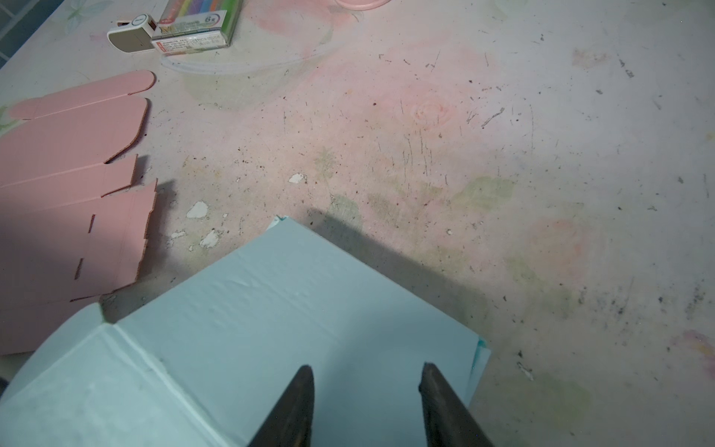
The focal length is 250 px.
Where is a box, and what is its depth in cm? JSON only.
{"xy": [197, 24], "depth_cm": 31.7}
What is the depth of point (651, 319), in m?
0.163
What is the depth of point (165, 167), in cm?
27.1
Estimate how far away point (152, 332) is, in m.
0.107
